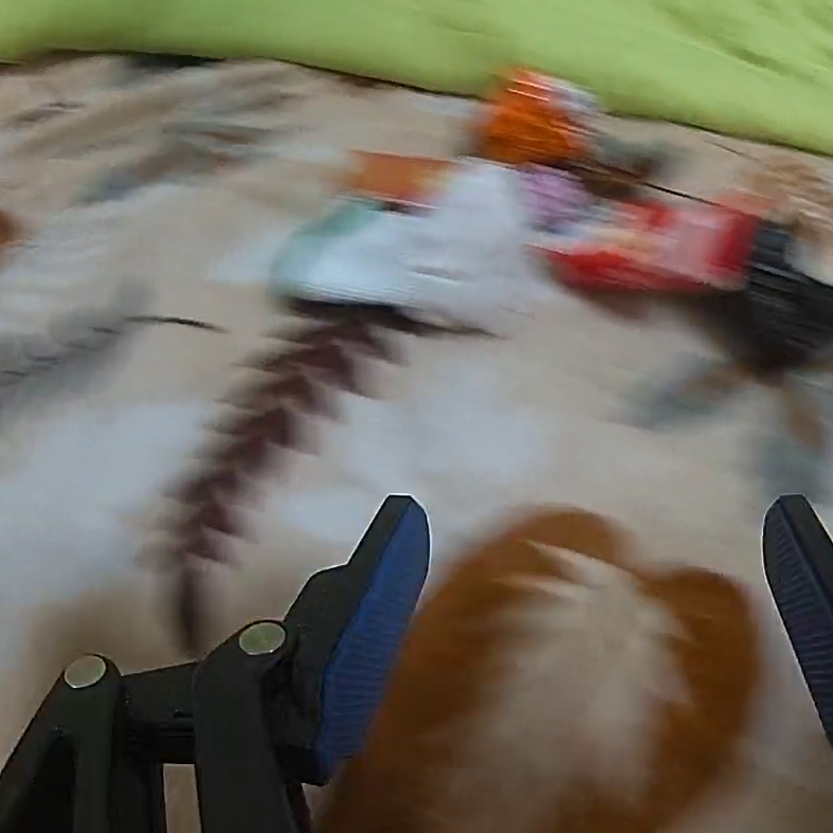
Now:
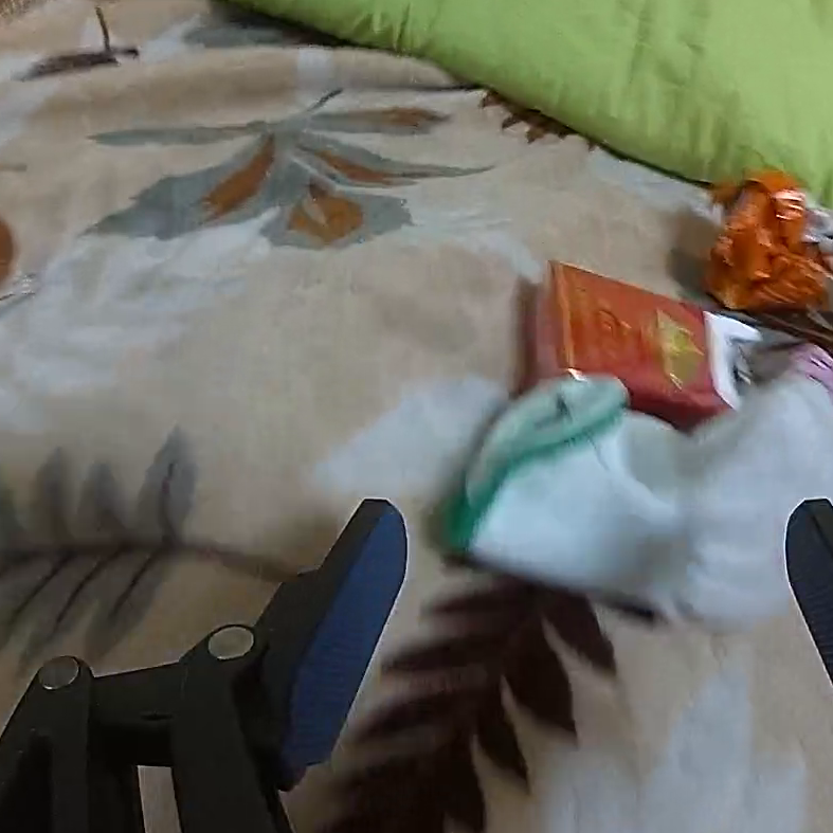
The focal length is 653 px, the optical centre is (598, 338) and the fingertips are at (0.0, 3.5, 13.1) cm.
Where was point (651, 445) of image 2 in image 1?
[404, 224]
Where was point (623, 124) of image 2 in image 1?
[426, 69]
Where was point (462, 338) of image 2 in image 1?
[301, 201]
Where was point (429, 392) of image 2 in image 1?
[277, 228]
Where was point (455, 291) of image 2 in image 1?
[294, 179]
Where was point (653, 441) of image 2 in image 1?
[404, 222]
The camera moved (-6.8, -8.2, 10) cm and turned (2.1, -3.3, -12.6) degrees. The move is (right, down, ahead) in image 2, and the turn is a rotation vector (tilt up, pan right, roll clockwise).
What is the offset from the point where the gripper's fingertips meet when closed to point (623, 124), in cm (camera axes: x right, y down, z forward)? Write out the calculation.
In image 1: (426, 69)
Lens distortion: too large to triangulate
Estimated depth ≈ 33.8 cm
Right of the camera ≈ 1.4 cm
Down from the camera ≈ -11.5 cm
From the fingertips = (right, down, depth) - fingertips = (1.4, -11.5, 33.8) - (0.0, 3.5, 13.1) = (1.4, -15.0, 20.7) cm
If I closed now, would that point be between the fingertips? no
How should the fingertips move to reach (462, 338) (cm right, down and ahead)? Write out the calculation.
In image 1: (301, 201)
Lens distortion: too large to triangulate
Estimated depth ≈ 19.5 cm
Right of the camera = (x - centre x) * depth / focal length = (462 - 598) * 19.5 / 653 = -4.1 cm
Down from the camera = (y - centre y) * depth / focal length = (338 - 338) * 19.5 / 653 = 0.0 cm
From the fingertips = (right, down, depth) - fingertips = (-4.1, 0.0, 19.5) - (0.0, 3.5, 13.1) = (-4.1, -3.5, 6.4) cm
If I closed now, would that point be between the fingertips? no
